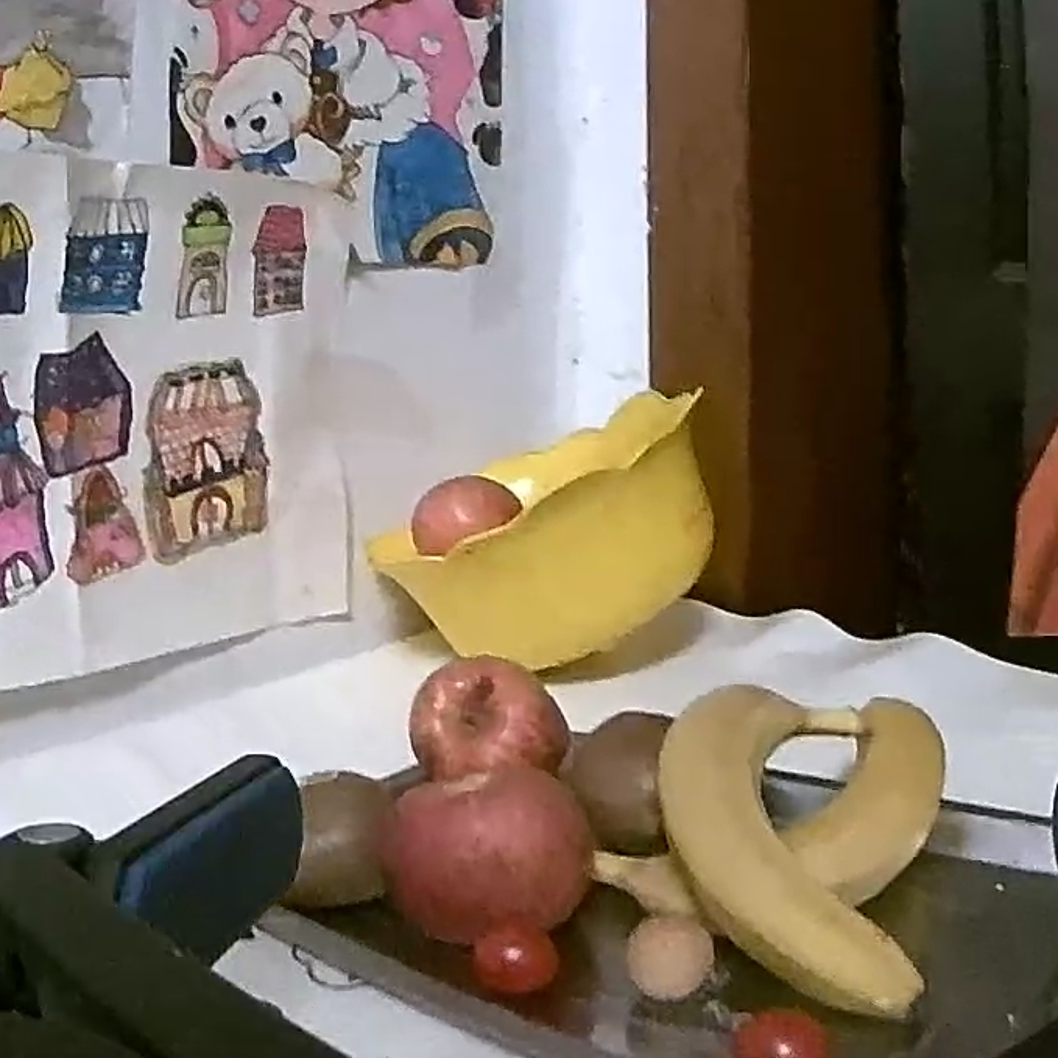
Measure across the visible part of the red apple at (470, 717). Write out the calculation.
True size ≈ 6.3 cm
Edges: (409, 723), (559, 710)
Size in pixels = √((559 - 409)² + (723 - 710)²) = 151 px
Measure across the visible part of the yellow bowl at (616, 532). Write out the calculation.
True size ≈ 16.6 cm
Edges: (426, 613), (702, 482)
Size in pixels = √((702 - 426)² + (613 - 482)²) = 306 px
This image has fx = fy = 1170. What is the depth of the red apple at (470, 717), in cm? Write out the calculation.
Distance = focal length × true size / size in pixels = 1170 × 6.3 / 151 = 48.8 cm
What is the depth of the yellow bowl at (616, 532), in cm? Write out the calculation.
Distance = focal length × true size / size in pixels = 1170 × 16.6 / 306 = 63.5 cm
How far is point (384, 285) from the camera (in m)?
0.690
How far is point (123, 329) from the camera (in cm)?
54.3
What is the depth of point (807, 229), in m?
0.824
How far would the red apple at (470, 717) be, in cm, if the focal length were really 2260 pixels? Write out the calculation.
Distance = focal length × true size / size in pixels = 2260 × 6.3 / 151 = 94.3 cm
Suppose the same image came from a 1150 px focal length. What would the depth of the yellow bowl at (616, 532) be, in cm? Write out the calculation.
Distance = focal length × true size / size in pixels = 1150 × 16.6 / 306 = 62.4 cm
